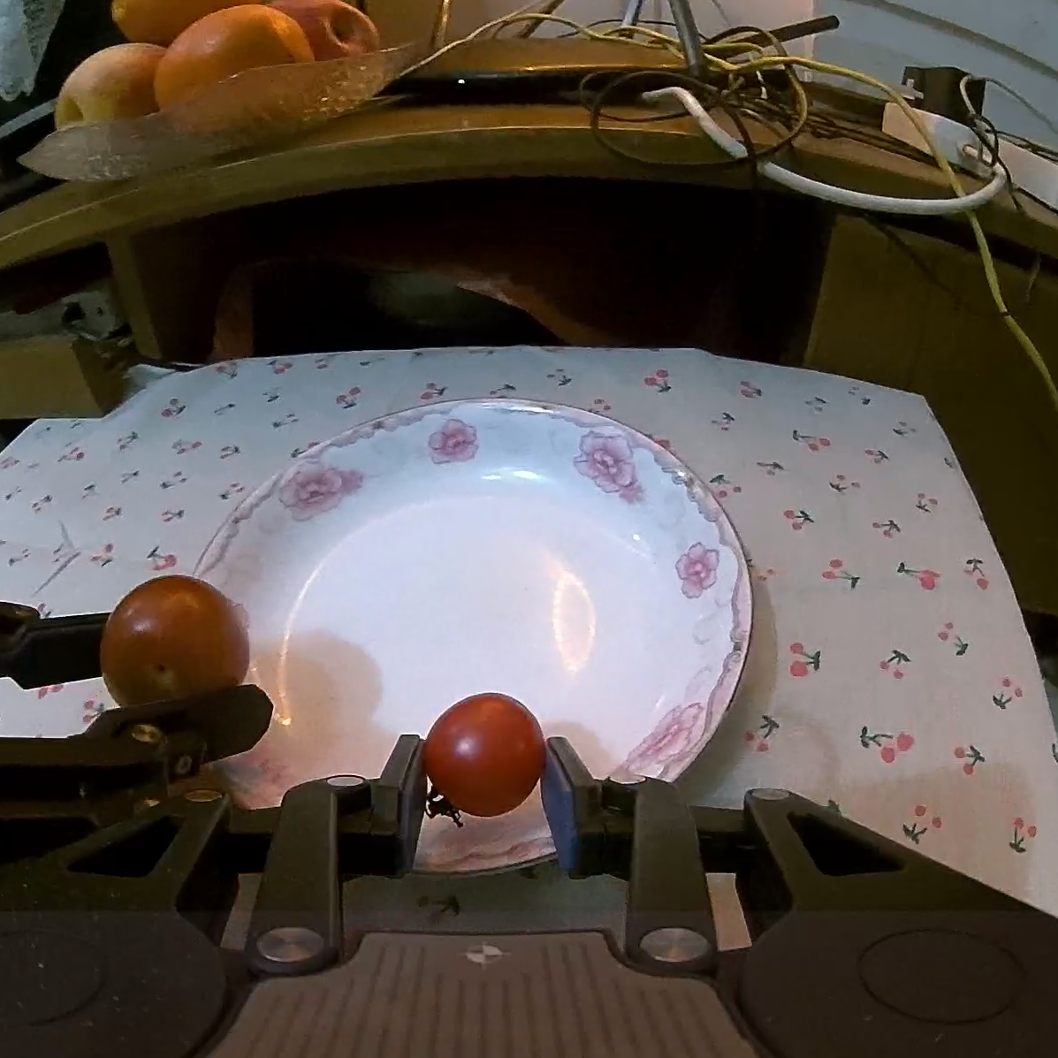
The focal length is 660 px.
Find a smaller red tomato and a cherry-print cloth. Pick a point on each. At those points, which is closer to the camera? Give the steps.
Smaller red tomato: at (484, 752), depth: about 13.0 cm
Cherry-print cloth: at (879, 500), depth: about 24.4 cm
Depths: 13.0 < 24.4
Answer: smaller red tomato
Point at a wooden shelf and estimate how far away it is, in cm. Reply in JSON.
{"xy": [483, 165], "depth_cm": 25.6}
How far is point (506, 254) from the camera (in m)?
0.350
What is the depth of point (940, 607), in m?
0.206
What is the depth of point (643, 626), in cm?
20.8
